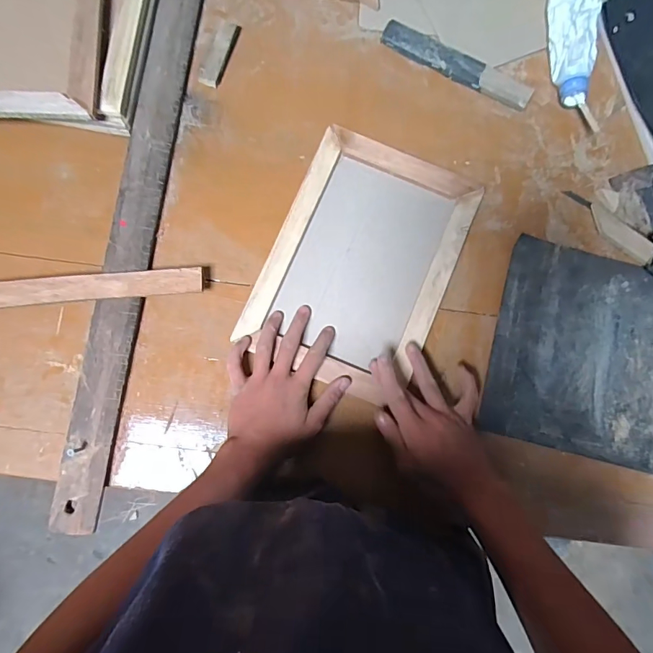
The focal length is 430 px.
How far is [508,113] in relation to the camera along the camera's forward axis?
547 millimetres

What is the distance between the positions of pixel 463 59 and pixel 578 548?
4.461 ft

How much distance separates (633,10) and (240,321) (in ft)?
2.110

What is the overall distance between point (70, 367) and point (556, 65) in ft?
2.295

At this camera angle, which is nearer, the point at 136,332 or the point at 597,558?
the point at 136,332

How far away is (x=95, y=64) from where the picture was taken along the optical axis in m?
0.494

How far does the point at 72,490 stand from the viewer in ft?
1.527

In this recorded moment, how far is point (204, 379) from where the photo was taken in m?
0.501

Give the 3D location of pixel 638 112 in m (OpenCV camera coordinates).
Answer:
(0.397, -0.273, 0.544)

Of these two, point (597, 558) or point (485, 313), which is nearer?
point (485, 313)

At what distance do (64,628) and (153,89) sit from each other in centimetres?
54.2

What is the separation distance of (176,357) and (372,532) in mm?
302

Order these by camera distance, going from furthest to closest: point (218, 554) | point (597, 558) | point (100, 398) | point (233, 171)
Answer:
point (597, 558)
point (233, 171)
point (100, 398)
point (218, 554)

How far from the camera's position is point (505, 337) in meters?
0.517

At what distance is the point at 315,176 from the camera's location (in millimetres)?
521

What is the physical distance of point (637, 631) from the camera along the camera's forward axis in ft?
3.955

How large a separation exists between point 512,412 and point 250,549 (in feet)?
1.164

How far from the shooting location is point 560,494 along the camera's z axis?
495 millimetres

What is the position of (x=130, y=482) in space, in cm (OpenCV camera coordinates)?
(-22.1, 17.6, 48.3)

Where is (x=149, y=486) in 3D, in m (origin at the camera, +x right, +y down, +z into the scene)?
(-0.198, 0.179, 0.480)

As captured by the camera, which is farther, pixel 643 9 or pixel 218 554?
pixel 643 9

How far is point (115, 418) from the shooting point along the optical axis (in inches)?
19.08

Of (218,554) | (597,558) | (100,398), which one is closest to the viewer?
(218,554)
